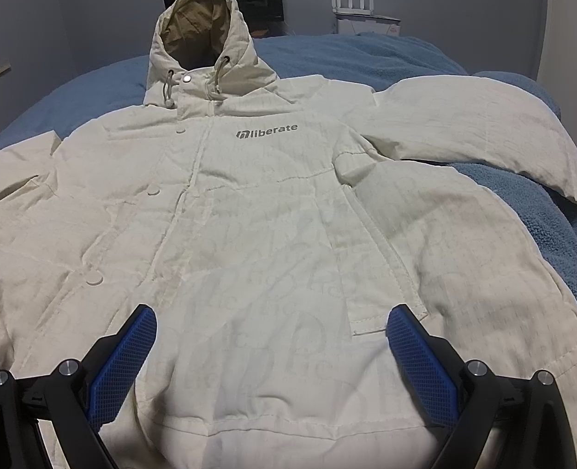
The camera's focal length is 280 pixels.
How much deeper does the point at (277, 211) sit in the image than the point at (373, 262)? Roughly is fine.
The point at (277, 211) is 95 mm farther back.
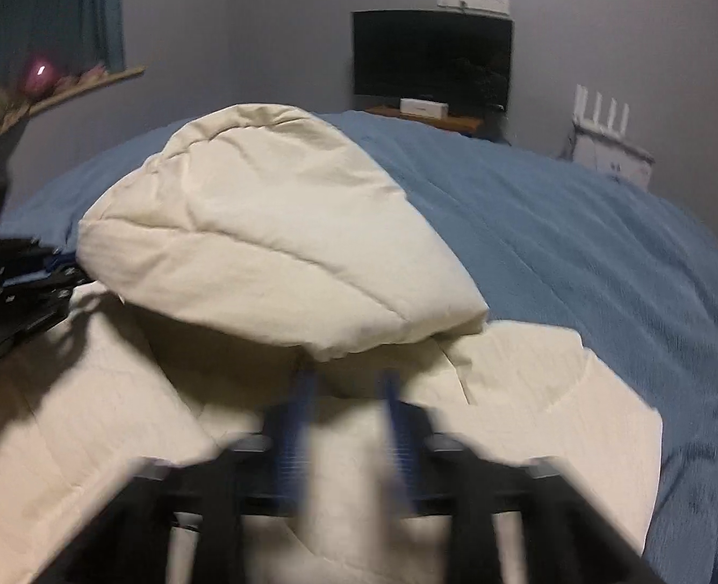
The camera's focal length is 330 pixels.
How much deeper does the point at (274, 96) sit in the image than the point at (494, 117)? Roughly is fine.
The point at (274, 96) is 449 mm farther back.
